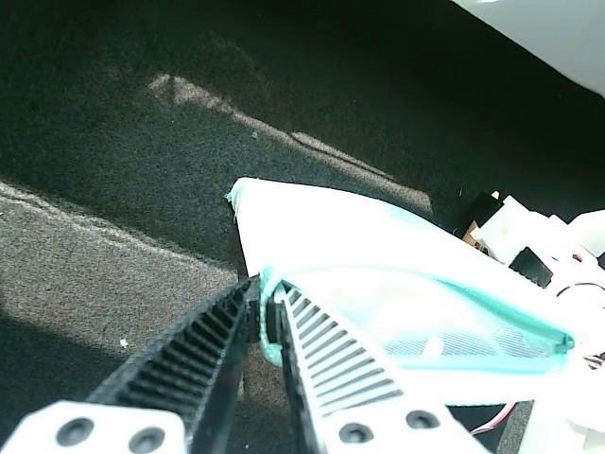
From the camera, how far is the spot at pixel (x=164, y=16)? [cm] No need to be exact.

32 centimeters

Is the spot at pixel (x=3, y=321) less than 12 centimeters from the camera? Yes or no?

no

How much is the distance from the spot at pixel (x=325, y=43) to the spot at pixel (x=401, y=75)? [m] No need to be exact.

0.07 meters

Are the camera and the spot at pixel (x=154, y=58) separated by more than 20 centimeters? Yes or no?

yes

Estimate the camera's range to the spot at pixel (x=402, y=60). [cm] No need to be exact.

37 centimeters

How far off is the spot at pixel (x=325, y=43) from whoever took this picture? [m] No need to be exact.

0.35 meters

